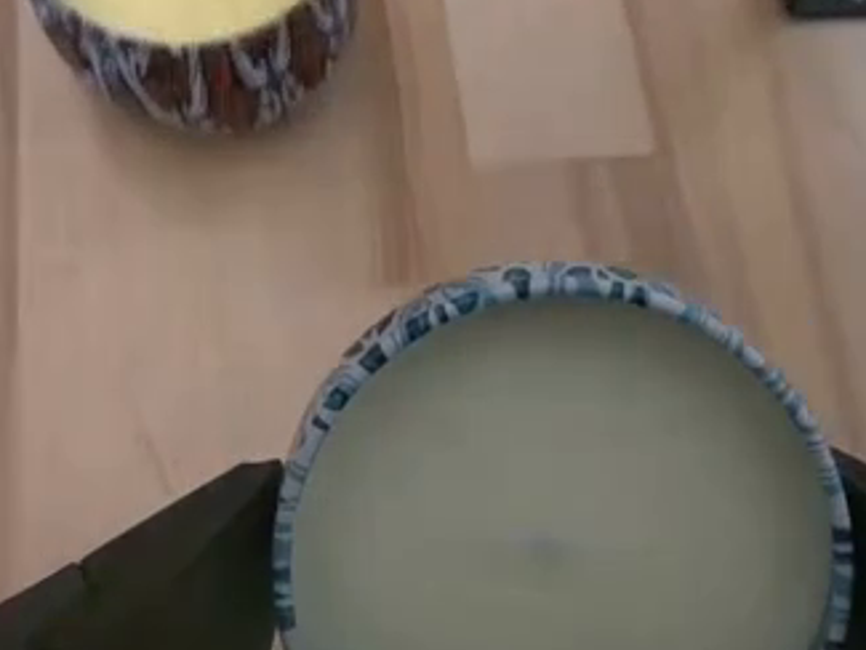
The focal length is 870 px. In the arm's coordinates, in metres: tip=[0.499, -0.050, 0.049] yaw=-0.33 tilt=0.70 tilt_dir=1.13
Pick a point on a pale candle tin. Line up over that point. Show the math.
Pale candle tin: at (563, 534)
Spot straight below the gripper: (542, 487)
Error right in the image: about -0.002 m
Error up in the image: about -0.008 m
Image right, in the arm's axes = (cos(yaw), sin(yaw)) = (cos(-0.33), sin(-0.33)) = (0.946, -0.324)
Image up, in the arm's axes = (-sin(yaw), cos(yaw)) = (0.324, 0.946)
Move = error right * image right + error up * image up = -0.002 * (0.946, -0.324) + (-0.008) * (0.324, 0.946) = (-0.004, -0.007) m
Target = tip + move = (0.499, -0.050) + (-0.004, -0.007) = (0.495, -0.057) m
Distance to move = sqrt((-0.004)^2 + (-0.007)^2) = 0.008 m
Lined up before moving (within 0.02 m)? 0.008 < 0.02, so yes
